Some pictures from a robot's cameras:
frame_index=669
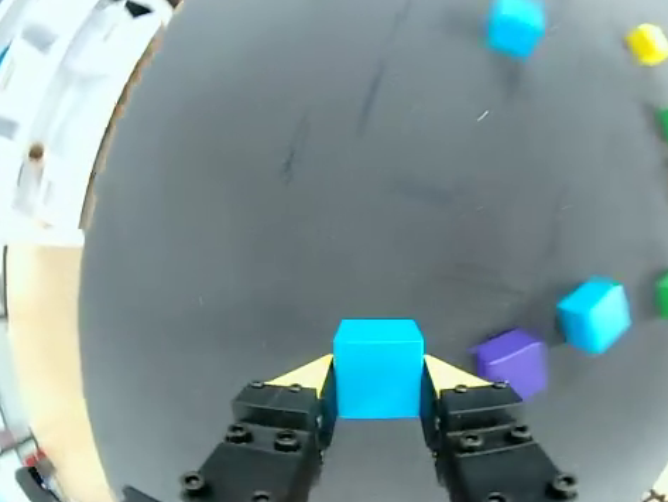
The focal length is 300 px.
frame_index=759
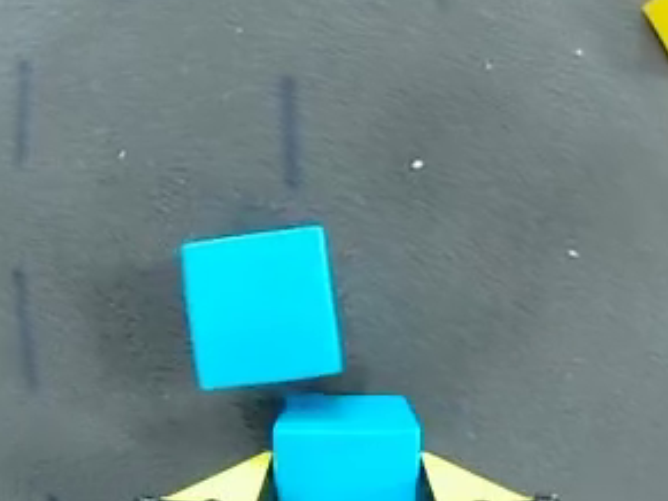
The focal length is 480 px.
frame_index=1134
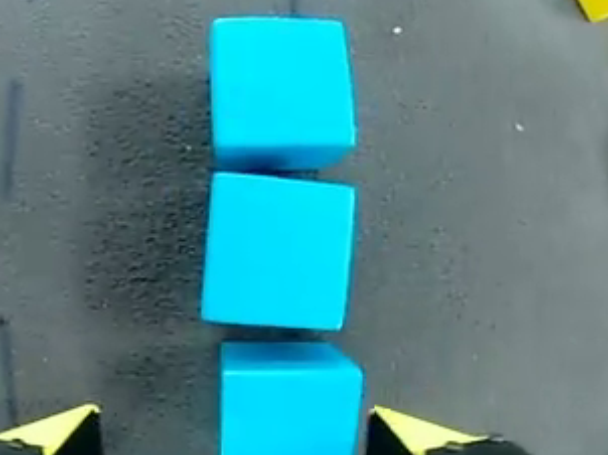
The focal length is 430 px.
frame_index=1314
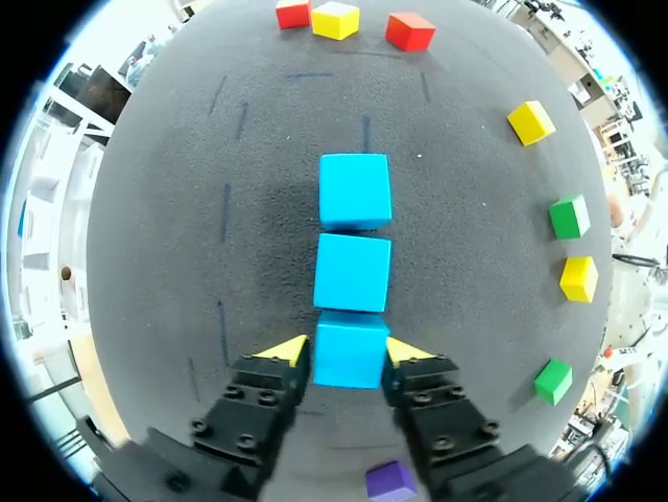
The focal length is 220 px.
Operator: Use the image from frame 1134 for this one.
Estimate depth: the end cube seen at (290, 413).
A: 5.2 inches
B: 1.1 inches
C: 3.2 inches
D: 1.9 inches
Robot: C
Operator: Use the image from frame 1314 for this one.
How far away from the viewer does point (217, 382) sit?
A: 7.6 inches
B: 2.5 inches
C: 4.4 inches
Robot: C
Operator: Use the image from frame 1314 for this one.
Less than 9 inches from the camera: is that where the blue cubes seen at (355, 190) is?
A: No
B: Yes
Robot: B
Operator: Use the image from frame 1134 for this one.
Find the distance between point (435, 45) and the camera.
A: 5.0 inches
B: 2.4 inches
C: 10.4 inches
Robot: A
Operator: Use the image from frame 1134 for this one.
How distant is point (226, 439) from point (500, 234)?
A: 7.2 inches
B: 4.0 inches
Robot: B
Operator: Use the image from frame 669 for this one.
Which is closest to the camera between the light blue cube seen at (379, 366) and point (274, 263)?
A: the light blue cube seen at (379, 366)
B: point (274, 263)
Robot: A
